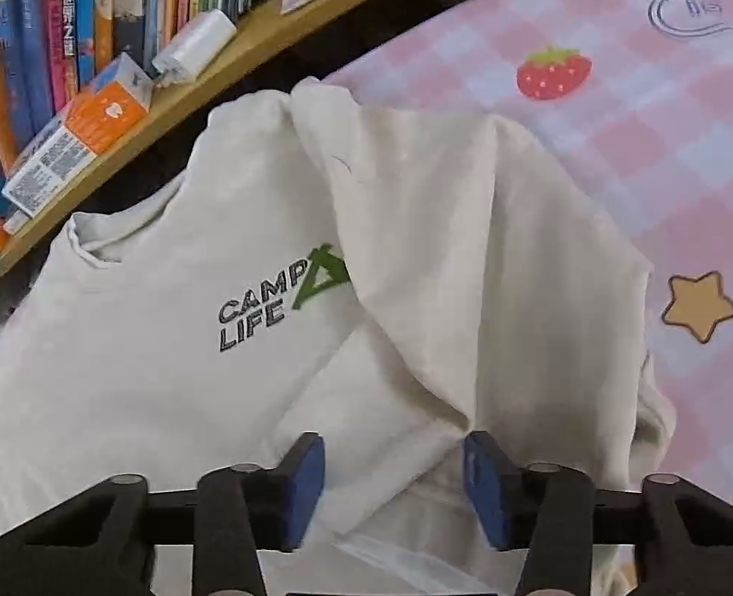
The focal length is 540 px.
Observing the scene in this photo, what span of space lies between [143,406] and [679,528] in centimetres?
23.3

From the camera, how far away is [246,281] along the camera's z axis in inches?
9.55

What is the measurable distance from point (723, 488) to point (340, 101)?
0.610ft

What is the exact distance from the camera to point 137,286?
11.24 inches

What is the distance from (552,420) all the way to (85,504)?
4.24 inches

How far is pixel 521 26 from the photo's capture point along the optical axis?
239 mm

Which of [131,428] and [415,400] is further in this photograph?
[131,428]

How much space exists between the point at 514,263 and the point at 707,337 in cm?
6.3

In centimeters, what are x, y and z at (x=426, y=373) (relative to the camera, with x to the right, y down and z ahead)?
(1.5, 1.9, 13.9)

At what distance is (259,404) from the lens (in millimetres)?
191

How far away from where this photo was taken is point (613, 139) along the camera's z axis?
18.5 centimetres

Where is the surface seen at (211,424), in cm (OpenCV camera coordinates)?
(-6.0, 4.8, 20.1)

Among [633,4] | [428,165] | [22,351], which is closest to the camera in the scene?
[428,165]

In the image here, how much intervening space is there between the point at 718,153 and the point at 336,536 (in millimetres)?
181

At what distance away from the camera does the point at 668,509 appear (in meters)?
0.071

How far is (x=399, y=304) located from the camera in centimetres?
15.0

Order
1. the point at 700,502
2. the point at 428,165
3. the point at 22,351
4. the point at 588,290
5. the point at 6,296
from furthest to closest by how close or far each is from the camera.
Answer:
the point at 6,296 > the point at 22,351 > the point at 428,165 > the point at 588,290 > the point at 700,502

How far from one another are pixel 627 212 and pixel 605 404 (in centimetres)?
8.0

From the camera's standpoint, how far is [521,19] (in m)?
0.242

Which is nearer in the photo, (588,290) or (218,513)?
(218,513)

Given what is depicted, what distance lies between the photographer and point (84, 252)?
317 mm

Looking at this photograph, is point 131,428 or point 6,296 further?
point 6,296

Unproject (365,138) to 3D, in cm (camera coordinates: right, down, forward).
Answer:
(-0.1, -5.6, 18.8)
